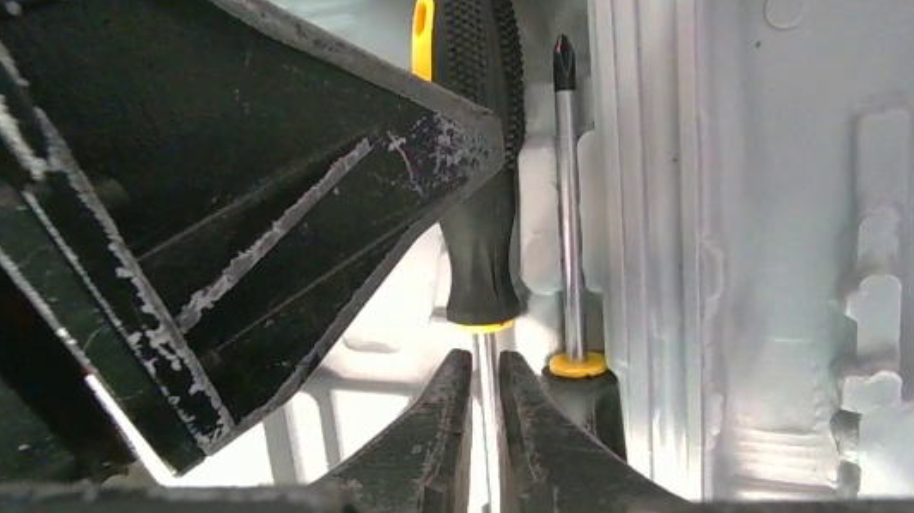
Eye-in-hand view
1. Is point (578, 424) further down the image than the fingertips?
yep
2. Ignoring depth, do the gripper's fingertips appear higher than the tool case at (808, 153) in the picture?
nope
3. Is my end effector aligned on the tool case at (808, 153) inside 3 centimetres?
nope
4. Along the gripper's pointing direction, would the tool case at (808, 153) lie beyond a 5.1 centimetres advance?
nope
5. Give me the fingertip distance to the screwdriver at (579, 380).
about 2.6 centimetres
